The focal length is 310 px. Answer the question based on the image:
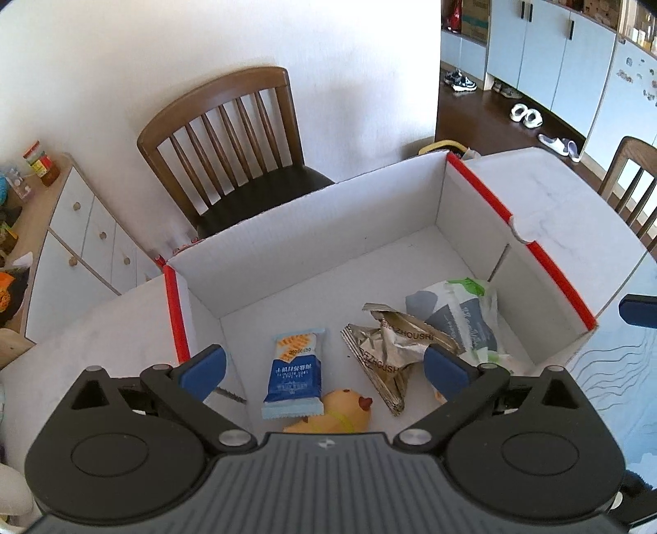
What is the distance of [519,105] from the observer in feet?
5.46

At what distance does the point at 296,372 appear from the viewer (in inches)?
9.72

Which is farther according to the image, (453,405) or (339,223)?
(339,223)

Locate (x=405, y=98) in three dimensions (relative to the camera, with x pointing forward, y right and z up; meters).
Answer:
(1.004, 0.297, 0.669)

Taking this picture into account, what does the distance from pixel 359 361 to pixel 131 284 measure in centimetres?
86.2

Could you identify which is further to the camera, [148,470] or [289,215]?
[289,215]

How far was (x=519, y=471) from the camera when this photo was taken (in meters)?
0.04

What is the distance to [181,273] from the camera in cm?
24.9

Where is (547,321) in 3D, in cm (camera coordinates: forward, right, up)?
(21.2, 18.9, -3.9)

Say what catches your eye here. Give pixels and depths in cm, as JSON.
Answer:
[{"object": "white tabletop", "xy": [575, 206], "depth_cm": 34.7}, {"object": "wooden chair", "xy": [230, 136], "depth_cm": 81.8}, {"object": "blue snack packet", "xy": [294, 376], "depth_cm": 24.3}, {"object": "white-and-green pouch", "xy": [464, 316], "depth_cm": 23.8}, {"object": "red-edged box", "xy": [485, 193], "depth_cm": 23.6}, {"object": "crumpled gold wrapper", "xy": [390, 353], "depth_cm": 23.1}]

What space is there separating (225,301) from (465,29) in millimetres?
2760

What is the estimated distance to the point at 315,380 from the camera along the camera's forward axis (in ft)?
0.78

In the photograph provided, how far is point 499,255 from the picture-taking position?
0.822 ft

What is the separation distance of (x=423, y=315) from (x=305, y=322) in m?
0.12

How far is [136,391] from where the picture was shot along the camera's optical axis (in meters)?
0.08

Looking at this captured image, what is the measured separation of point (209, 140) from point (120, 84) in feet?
1.10

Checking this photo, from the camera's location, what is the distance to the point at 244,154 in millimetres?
887

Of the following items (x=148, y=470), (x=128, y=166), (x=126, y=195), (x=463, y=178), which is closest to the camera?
(x=148, y=470)
